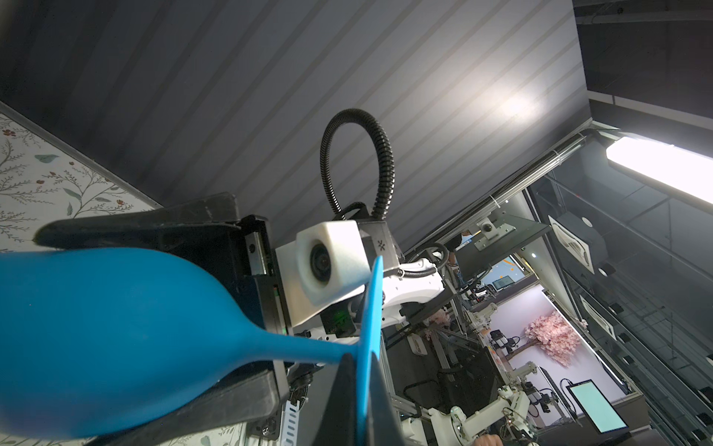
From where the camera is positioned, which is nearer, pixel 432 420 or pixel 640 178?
pixel 640 178

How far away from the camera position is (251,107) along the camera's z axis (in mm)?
538

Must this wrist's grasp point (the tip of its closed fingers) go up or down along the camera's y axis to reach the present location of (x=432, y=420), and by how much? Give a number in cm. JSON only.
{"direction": "down", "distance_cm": 65.7}

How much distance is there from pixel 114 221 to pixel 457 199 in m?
0.751

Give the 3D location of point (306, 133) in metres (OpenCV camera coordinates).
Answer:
(-0.117, -0.196, 0.582)

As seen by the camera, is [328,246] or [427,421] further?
[427,421]

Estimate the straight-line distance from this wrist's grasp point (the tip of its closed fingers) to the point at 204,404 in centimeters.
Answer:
7.0

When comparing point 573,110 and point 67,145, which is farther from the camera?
point 573,110

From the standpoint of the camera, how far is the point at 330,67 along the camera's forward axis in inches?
20.33

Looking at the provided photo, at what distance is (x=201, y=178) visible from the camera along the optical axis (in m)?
0.610

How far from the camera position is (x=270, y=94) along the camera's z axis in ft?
1.737

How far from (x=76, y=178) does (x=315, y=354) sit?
64.8cm

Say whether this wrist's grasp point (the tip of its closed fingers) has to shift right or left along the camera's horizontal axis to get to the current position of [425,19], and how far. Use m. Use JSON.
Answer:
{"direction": "right", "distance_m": 0.135}

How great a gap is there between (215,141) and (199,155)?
54mm

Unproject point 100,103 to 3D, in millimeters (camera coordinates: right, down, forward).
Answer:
(-518, -227, 502)

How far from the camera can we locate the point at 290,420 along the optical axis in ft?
1.761

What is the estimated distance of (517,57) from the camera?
0.550 metres

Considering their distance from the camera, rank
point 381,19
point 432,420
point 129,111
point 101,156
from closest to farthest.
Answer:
point 381,19 → point 129,111 → point 101,156 → point 432,420

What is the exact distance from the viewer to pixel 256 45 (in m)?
0.481

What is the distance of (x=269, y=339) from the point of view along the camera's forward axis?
9.3 cm

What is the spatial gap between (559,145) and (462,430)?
0.939 m

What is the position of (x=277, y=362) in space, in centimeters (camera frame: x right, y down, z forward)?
(-4.4, 7.3, 13.9)

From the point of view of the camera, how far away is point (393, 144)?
0.622 m

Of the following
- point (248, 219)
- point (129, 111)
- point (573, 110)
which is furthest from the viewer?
point (573, 110)

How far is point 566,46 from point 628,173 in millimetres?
296

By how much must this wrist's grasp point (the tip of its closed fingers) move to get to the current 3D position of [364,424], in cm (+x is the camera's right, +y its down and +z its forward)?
(0.3, -0.3, -3.1)

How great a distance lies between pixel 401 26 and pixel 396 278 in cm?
46.0
